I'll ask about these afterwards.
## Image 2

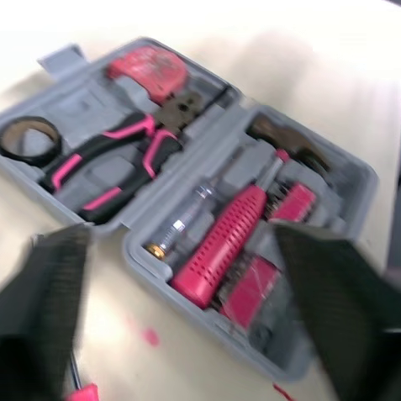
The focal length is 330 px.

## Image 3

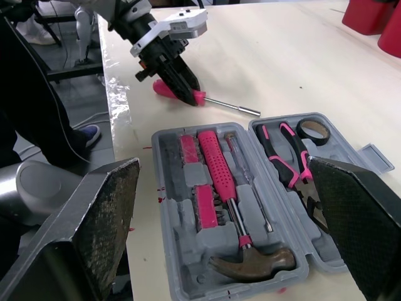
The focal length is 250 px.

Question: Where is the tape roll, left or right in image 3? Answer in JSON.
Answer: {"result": "right"}

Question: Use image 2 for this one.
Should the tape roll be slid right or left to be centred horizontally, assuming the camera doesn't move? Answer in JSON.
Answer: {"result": "right"}

